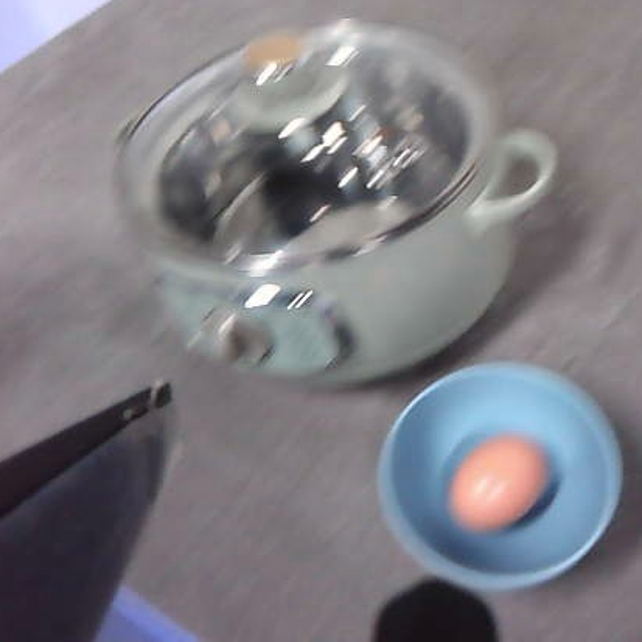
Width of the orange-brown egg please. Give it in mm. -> 58
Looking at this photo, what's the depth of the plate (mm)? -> 383
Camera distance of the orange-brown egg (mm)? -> 372
